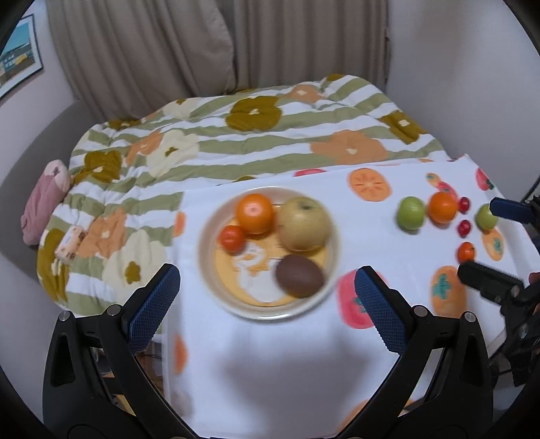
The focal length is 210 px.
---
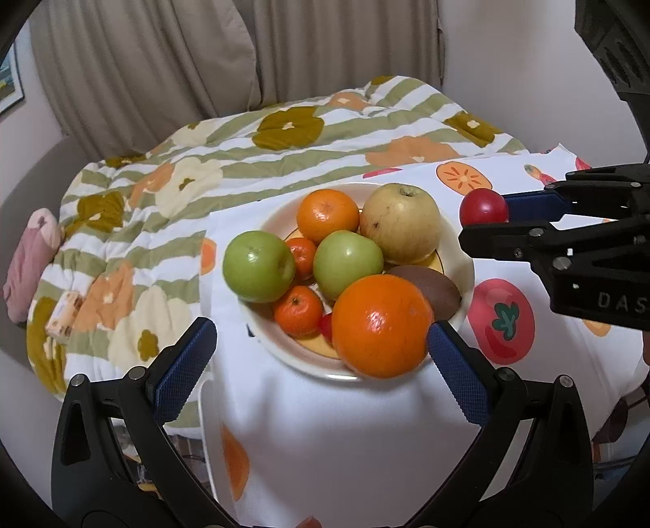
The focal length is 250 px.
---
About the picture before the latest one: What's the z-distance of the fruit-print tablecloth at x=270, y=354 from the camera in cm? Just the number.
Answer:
20.2
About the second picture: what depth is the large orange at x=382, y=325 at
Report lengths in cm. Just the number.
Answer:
11.6
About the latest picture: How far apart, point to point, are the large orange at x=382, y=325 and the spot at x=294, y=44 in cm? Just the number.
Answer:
126.8
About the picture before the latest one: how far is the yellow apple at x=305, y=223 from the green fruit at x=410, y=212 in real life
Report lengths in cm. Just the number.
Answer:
17.0
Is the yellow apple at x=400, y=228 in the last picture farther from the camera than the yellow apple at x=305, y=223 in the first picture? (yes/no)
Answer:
no
